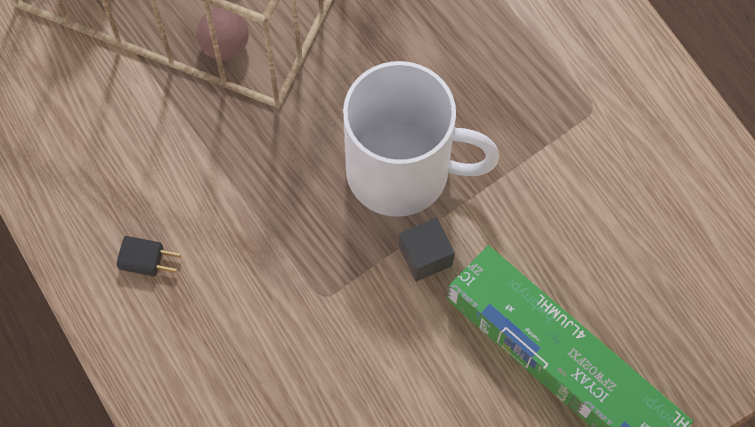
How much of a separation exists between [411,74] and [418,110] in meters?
0.060

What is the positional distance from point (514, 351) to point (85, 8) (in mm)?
462

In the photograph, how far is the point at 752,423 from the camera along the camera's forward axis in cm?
191.4

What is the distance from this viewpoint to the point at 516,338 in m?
1.020

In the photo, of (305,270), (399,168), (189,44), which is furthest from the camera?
(189,44)

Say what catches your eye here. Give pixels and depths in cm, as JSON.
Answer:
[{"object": "ball", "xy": [225, 34], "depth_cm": 110.6}, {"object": "cube", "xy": [426, 249], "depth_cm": 105.0}]

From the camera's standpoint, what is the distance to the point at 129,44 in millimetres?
1140

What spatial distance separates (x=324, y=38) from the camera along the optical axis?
115.0cm

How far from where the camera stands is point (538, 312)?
1.027 metres

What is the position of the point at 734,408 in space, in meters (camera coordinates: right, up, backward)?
(0.270, -0.148, -1.041)

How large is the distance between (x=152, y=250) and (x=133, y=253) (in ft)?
0.048

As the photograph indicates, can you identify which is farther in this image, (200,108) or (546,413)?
(200,108)

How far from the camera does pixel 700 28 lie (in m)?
2.133

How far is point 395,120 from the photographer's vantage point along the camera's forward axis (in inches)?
43.80

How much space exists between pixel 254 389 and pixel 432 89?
0.264 metres

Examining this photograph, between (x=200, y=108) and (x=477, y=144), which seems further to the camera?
(x=200, y=108)

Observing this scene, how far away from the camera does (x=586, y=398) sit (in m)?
1.004

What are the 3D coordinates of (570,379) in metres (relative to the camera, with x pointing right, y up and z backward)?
(0.141, -0.122, -1.009)
